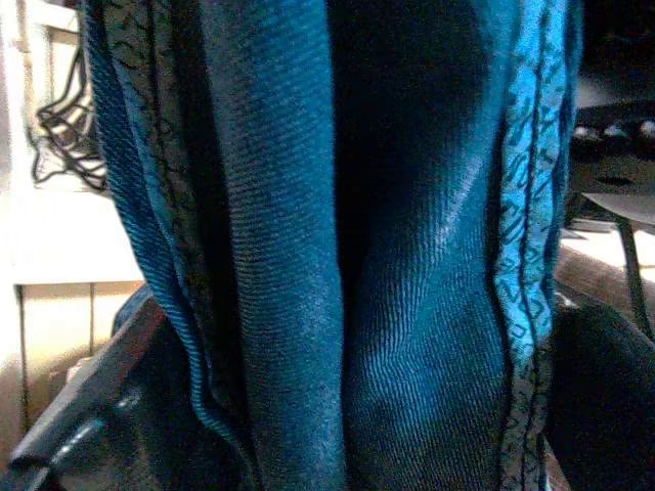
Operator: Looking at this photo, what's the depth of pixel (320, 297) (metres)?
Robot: about 0.056 metres
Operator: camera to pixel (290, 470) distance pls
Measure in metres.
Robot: about 0.064 metres
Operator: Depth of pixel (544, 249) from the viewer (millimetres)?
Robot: about 64 millimetres
